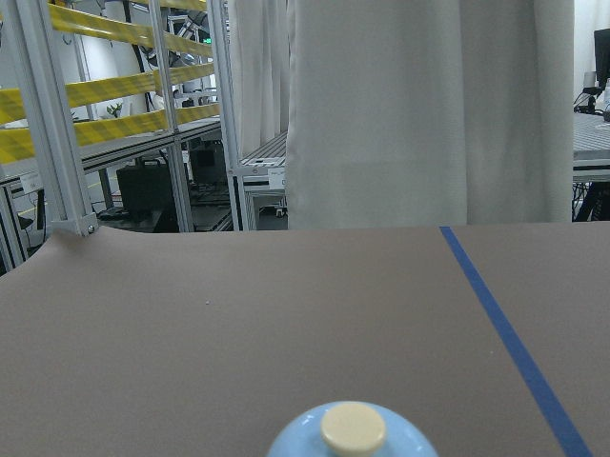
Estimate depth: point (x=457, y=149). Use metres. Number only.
0.941
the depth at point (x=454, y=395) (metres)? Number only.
0.224
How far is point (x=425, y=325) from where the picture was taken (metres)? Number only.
0.291
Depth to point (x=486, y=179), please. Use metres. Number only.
1.013
